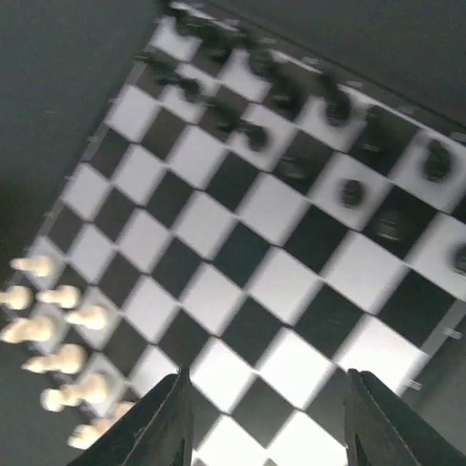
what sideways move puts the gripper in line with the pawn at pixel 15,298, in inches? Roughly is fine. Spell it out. left: seven inches
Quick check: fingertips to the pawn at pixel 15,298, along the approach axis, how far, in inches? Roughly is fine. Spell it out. seven inches
